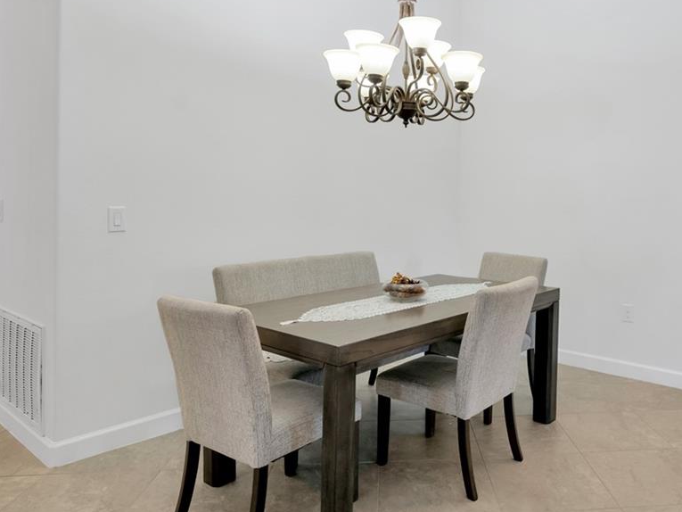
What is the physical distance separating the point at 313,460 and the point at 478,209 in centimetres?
246

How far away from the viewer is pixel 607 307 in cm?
364

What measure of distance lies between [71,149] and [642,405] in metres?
3.22

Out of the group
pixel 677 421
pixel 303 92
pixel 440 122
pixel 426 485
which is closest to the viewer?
pixel 426 485

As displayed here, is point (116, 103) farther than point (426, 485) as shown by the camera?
Yes

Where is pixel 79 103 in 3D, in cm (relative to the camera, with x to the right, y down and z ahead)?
(-111, -70, 274)

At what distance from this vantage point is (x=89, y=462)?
286 cm

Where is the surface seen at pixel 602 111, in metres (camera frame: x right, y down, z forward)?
(1.83, -1.01, 3.56)

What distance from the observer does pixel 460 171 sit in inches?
178

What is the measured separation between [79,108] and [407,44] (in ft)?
4.91

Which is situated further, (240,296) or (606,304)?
(606,304)

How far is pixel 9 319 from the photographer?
3238mm

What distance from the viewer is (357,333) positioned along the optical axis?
2090 mm

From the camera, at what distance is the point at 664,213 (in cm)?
329

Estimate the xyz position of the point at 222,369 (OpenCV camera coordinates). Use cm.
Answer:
(-34, 34, 191)

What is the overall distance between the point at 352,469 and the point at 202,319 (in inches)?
28.1

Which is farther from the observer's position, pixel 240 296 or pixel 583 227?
pixel 583 227

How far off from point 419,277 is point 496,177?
1.07 metres

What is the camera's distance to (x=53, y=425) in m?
2.84

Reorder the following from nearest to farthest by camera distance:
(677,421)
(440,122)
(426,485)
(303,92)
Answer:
(426,485), (677,421), (303,92), (440,122)

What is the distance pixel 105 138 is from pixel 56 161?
0.22m

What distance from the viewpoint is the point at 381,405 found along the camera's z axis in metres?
2.63

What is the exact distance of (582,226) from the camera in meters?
3.75
